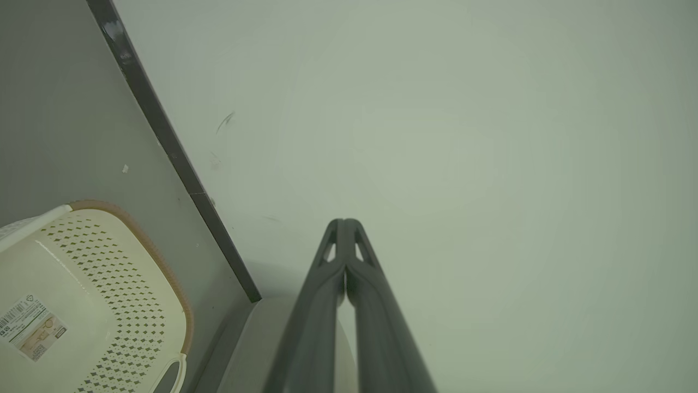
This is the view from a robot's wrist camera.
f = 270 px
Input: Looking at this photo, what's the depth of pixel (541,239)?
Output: Around 56.9 centimetres
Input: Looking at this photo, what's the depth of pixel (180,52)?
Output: Around 48.0 centimetres
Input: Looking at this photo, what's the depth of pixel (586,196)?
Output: Around 50.2 centimetres
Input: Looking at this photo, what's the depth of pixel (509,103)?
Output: Around 43.8 centimetres
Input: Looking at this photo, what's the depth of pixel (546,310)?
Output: Around 62.1 centimetres
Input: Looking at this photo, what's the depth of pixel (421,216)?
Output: Around 57.7 centimetres
